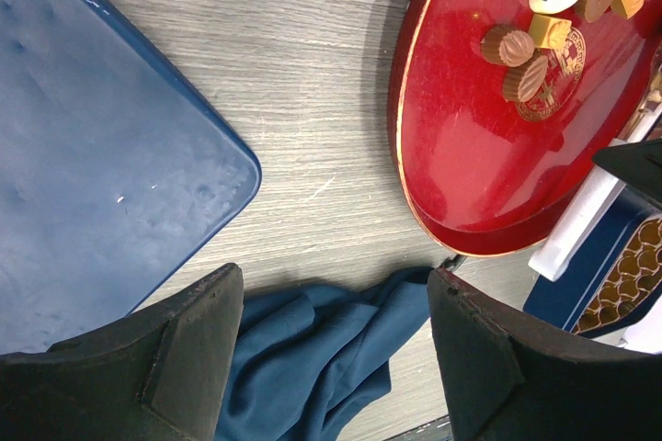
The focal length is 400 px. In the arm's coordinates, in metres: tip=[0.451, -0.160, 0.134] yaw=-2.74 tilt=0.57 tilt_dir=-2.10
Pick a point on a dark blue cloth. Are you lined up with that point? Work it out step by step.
Dark blue cloth: pixel (322, 334)
Spot straight below the gripper: (253, 171)
Error right in the picture ≈ 0.031 m
Error up in the picture ≈ -0.131 m
Picture right, in the arm's axes = (cos(yaw), sin(yaw)) = (cos(-2.74), sin(-2.74)) = (-0.920, -0.391)
Picture up, in the arm's axes = (-sin(yaw), cos(yaw)) = (0.391, -0.920)
Move = error right × picture right + error up × picture up = 0.031 × (-0.920, -0.391) + (-0.131) × (0.391, -0.920) = (-0.080, 0.108) m
Target = tip + move = (0.451, -0.160) + (-0.080, 0.108) = (0.371, -0.052) m
Distance to move = √((-0.080)² + 0.108²) = 0.134 m
Lined up (within 0.02 m)? 0.134 ≥ 0.02, so no
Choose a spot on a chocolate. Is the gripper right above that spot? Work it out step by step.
Chocolate: pixel (507, 43)
Spot straight below the gripper: (253, 171)
Error right in the picture ≈ 0.166 m
Error up in the picture ≈ 0.060 m
Picture right, in the arm's axes = (cos(yaw), sin(yaw)) = (cos(-2.74), sin(-2.74)) = (-0.920, -0.391)
Picture up, in the arm's axes = (-sin(yaw), cos(yaw)) = (0.391, -0.920)
Move = error right × picture right + error up × picture up = 0.166 × (-0.920, -0.391) + 0.060 × (0.391, -0.920) = (-0.129, -0.120) m
Target = tip + move = (0.451, -0.160) + (-0.129, -0.120) = (0.322, -0.280) m
Distance to move = √((-0.129)² + (-0.120)²) = 0.176 m
Lined up (within 0.02 m)? 0.176 ≥ 0.02, so no
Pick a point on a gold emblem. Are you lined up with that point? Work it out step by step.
Gold emblem: pixel (565, 59)
Spot straight below the gripper: (253, 171)
Error right in the picture ≈ 0.246 m
Error up in the picture ≈ 0.044 m
Picture right, in the arm's axes = (cos(yaw), sin(yaw)) = (cos(-2.74), sin(-2.74)) = (-0.920, -0.391)
Picture up, in the arm's axes = (-sin(yaw), cos(yaw)) = (0.391, -0.920)
Move = error right × picture right + error up × picture up = 0.246 × (-0.920, -0.391) + 0.044 × (0.391, -0.920) = (-0.209, -0.137) m
Target = tip + move = (0.451, -0.160) + (-0.209, -0.137) = (0.242, -0.297) m
Distance to move = √((-0.209)² + (-0.137)²) = 0.250 m
Lined up (within 0.02 m)? 0.250 ≥ 0.02, so no
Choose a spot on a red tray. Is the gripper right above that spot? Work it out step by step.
Red tray: pixel (493, 155)
Spot straight below the gripper: (253, 171)
Error right in the picture ≈ 0.196 m
Error up in the picture ≈ -0.027 m (as if seen from straight overhead; perspective puts the point's pixel above the landing spot)
Picture right, in the arm's axes = (cos(yaw), sin(yaw)) = (cos(-2.74), sin(-2.74)) = (-0.920, -0.391)
Picture up, in the arm's axes = (-sin(yaw), cos(yaw)) = (0.391, -0.920)
Move = error right × picture right + error up × picture up = 0.196 × (-0.920, -0.391) + (-0.027) × (0.391, -0.920) = (-0.191, -0.052) m
Target = tip + move = (0.451, -0.160) + (-0.191, -0.052) = (0.260, -0.212) m
Distance to move = √((-0.191)² + (-0.052)²) = 0.198 m
Lined up (within 0.02 m)? 0.198 ≥ 0.02, so no
